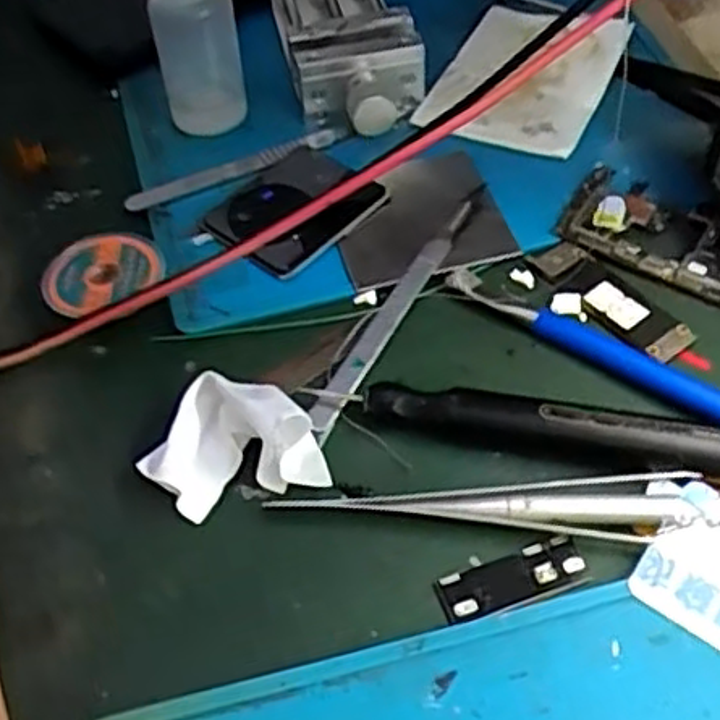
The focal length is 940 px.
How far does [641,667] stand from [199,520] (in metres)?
0.138

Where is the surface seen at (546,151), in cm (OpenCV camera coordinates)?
(7.9, -8.8, 39.6)

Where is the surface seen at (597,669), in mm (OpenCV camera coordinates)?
(65, 84, 259)

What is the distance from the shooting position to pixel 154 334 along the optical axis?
348mm

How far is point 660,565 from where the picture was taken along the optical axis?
0.273m

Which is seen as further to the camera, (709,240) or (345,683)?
(709,240)

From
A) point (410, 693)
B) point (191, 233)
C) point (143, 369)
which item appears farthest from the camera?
point (191, 233)

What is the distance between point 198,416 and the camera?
0.310 m

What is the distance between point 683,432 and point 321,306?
13.5 centimetres

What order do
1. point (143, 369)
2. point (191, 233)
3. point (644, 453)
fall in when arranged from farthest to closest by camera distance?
point (191, 233)
point (143, 369)
point (644, 453)

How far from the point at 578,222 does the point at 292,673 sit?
20.3 centimetres

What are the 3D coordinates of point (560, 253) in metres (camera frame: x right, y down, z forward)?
(0.077, -0.041, 0.359)

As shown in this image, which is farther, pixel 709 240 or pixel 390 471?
pixel 709 240

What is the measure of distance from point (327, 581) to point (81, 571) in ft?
0.247

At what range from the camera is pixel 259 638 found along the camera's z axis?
272mm

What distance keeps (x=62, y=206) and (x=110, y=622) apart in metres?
0.192

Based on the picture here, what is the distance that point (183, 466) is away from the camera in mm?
300

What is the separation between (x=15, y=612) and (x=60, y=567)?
0.059 ft

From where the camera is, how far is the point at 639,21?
0.439 m

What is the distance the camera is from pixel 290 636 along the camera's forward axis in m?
0.272

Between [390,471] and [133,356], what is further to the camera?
[133,356]

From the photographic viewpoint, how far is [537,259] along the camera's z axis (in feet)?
1.175

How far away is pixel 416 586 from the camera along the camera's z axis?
27.9 centimetres
